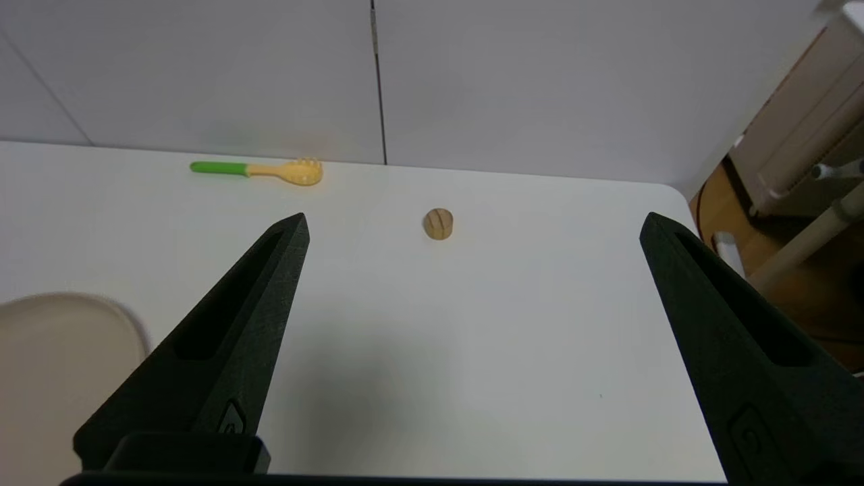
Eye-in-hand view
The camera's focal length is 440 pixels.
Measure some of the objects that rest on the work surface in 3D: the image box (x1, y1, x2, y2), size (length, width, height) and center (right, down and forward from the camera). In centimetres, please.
round wooden knob: [423, 208, 453, 240]; [3.2, 2.9, 1.6]; [0.6, -2.0, 52.1] cm
yellow green pasta spoon: [190, 158, 323, 186]; [16.6, 2.9, 1.6]; [-22.4, -9.0, 56.1] cm

